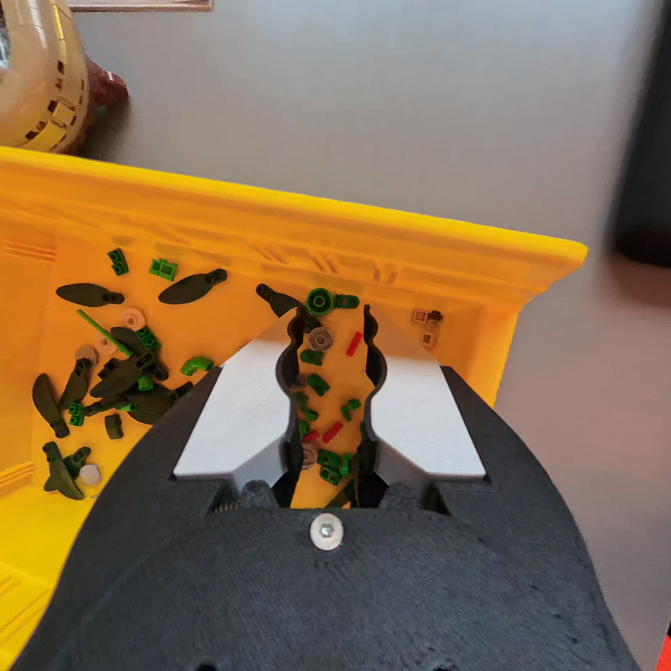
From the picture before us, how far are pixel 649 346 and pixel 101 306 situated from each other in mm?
330

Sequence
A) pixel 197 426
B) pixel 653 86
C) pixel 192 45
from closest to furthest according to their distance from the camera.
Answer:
pixel 197 426
pixel 653 86
pixel 192 45

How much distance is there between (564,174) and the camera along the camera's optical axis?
15.3cm

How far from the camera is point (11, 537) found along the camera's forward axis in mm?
172

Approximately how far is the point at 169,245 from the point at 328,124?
0.376 ft

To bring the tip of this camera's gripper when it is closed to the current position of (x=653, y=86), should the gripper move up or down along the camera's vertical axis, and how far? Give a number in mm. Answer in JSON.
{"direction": "up", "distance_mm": 109}

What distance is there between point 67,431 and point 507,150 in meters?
0.334

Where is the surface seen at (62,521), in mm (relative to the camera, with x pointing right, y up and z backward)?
(-181, -124, -186)

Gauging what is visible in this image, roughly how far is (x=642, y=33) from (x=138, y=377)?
336 millimetres

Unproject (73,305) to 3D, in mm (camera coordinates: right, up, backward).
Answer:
(-179, 21, -192)

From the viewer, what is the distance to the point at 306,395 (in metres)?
0.178

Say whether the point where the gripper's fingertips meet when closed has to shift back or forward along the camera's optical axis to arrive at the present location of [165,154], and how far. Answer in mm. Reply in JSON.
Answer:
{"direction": "forward", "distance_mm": 27}

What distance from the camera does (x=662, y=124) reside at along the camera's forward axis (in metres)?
0.134

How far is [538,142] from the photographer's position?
153 mm

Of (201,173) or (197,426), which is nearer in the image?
(197,426)

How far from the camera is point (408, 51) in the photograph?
0.158 m

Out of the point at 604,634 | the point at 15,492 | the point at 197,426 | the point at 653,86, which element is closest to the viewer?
the point at 604,634

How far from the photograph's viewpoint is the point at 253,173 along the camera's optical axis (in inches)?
6.85

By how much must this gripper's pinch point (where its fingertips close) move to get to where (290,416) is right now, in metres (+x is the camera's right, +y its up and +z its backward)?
(-0.012, -0.036, 0.076)

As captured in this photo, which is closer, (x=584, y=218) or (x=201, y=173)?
(x=584, y=218)

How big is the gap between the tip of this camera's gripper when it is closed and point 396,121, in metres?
0.115

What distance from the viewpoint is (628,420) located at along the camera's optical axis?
6.20 inches

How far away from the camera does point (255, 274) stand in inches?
6.81

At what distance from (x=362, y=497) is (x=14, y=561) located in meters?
0.202

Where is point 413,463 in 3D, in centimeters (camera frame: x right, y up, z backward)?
(1.8, -2.9, -6.5)

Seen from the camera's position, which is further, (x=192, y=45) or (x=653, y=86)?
(x=192, y=45)

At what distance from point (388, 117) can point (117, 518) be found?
20.7cm
